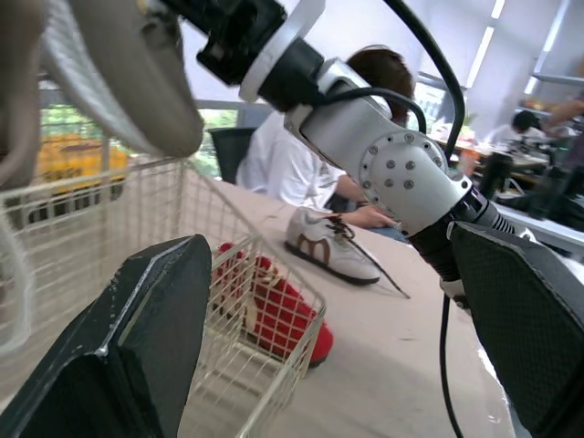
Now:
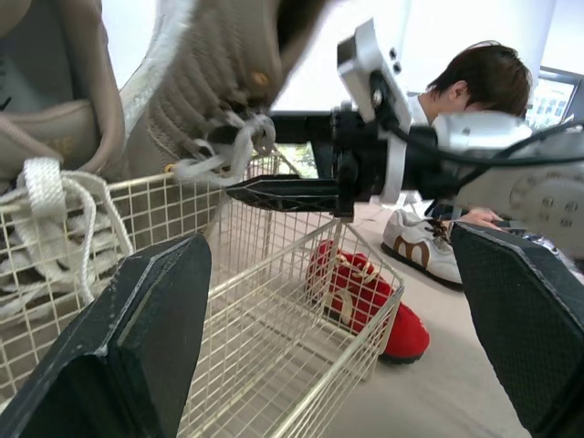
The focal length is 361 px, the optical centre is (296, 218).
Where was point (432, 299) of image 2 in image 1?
[334, 297]
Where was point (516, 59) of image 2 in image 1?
[402, 64]
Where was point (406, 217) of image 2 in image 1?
[308, 215]
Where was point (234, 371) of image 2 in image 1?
hidden
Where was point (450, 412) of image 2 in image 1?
[354, 414]
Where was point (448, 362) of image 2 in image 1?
[351, 361]
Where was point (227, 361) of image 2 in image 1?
hidden
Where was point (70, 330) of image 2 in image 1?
on the gripper
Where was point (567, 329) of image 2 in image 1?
on the gripper
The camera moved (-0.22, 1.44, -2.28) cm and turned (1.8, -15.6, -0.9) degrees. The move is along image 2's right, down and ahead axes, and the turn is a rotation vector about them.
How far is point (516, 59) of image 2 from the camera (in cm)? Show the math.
Match in image 1: (402, 64)
Lens distortion: small
Without the rotation = (402, 64) rotated by (-1.8, 15.6, 0.9) degrees = (522, 61)
Shift in x = 522 - 516 = 6 px, too small to triangulate
Depth by eye: about 90.4 cm
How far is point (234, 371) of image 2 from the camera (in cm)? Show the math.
Match in image 1: hidden, so can't triangulate
Depth by eye: about 30.2 cm
